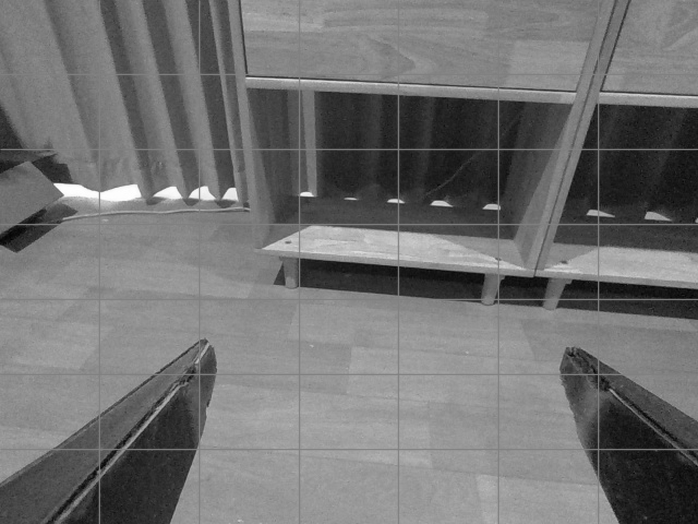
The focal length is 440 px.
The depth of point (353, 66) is 71.6 centimeters.
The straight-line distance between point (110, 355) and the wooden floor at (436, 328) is 64.6 centimeters.
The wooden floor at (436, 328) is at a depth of 90.3 centimeters.
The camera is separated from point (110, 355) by 83.3 centimeters.
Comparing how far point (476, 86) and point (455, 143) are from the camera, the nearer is point (476, 86).
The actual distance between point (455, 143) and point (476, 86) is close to 34.3 centimeters.
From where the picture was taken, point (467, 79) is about 70.6 centimeters away.
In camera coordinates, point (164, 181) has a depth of 119.0 centimeters.
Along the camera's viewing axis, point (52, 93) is 101.3 centimeters out.
